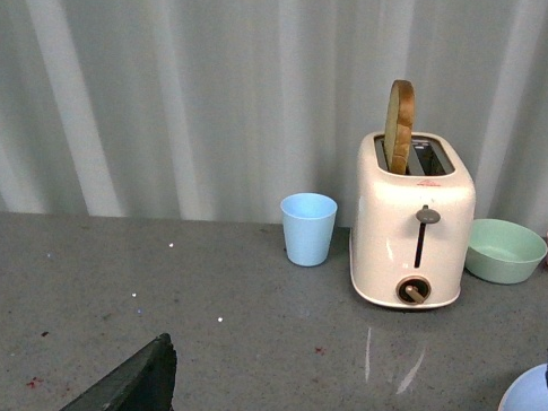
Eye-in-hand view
The breadth of the toaster is about 13 cm.
